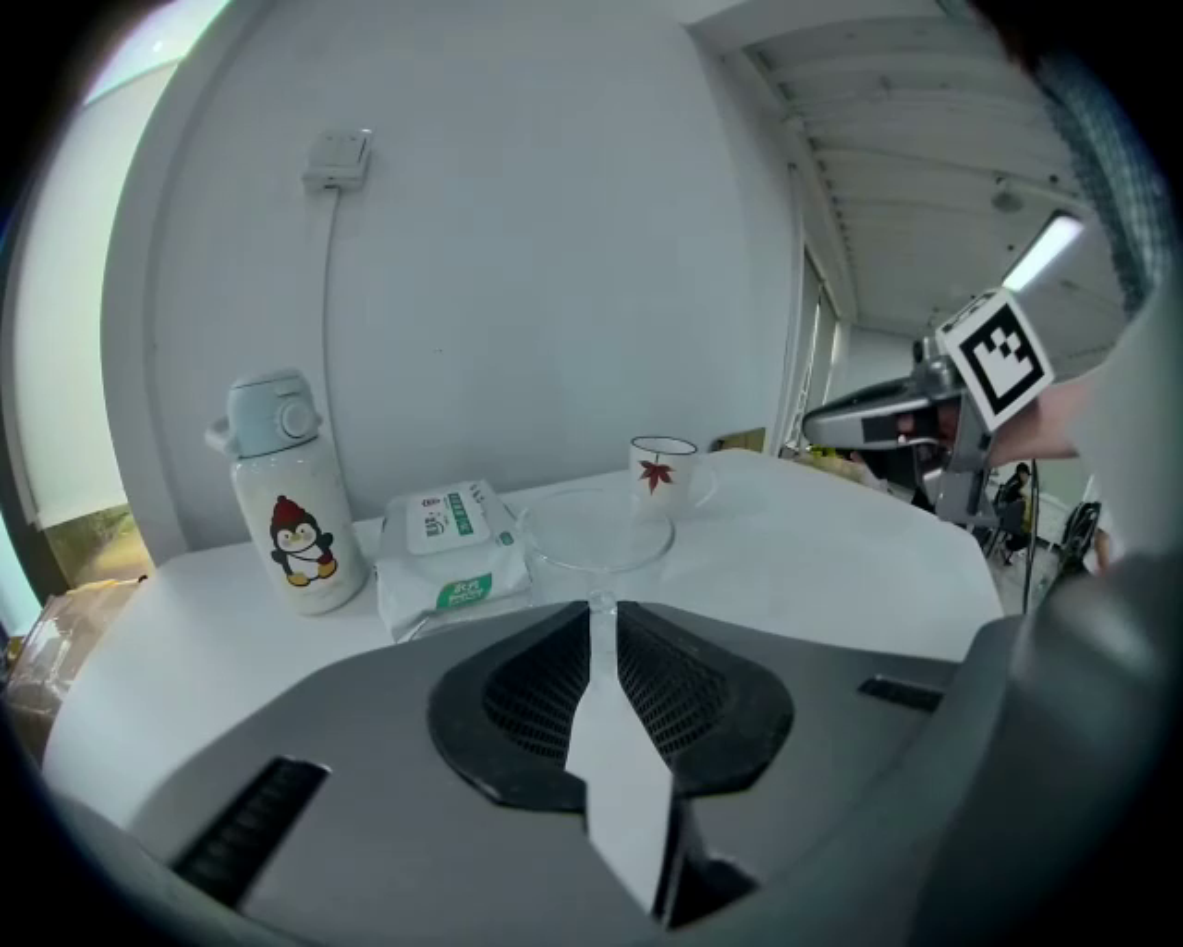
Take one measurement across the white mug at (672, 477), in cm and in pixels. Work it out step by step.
Actual size ~ 9.3 cm
Opposite edges: (672, 439), (672, 515)
Apparent size = 515 - 439 = 76 px
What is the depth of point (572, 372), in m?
0.537
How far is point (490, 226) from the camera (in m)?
0.351
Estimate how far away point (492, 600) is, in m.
0.171
